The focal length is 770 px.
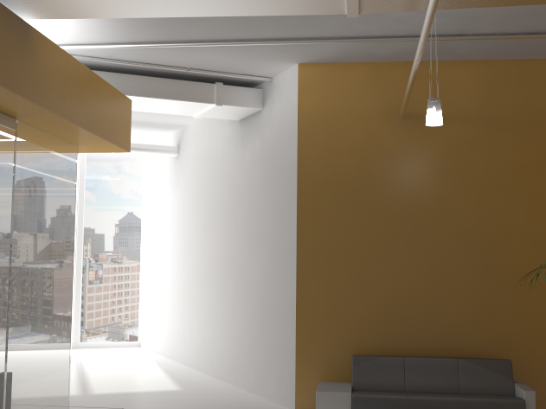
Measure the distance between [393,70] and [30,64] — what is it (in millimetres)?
4868

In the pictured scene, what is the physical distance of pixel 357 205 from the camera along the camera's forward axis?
989cm

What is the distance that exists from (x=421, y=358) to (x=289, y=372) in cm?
174

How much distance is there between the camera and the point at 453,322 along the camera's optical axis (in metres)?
9.64

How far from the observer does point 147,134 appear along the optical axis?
620 inches

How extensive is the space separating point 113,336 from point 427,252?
9309mm

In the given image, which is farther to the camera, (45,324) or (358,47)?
(358,47)

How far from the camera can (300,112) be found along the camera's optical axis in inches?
396

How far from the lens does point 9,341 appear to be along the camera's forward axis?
25.0 ft

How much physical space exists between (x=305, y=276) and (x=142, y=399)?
2.86m

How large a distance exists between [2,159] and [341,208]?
4.32m

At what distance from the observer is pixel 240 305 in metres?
11.6

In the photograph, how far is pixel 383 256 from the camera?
9.80 metres

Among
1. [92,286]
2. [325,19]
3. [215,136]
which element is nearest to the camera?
[325,19]

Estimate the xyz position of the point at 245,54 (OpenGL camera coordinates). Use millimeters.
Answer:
(-351, 1907, -9691)

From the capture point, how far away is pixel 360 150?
9.94 metres

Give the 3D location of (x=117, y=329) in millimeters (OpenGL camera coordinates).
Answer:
(-3446, -2755, -16951)

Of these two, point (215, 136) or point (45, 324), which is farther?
point (215, 136)

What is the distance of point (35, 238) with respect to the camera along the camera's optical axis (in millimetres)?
8252

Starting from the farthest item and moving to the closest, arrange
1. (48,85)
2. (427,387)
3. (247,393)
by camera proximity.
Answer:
(247,393) → (427,387) → (48,85)

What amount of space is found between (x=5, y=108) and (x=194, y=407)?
15.3 ft

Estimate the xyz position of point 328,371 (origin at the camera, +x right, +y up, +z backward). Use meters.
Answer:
(0.70, -2.11, -9.76)

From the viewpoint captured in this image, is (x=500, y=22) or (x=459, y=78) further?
(x=459, y=78)
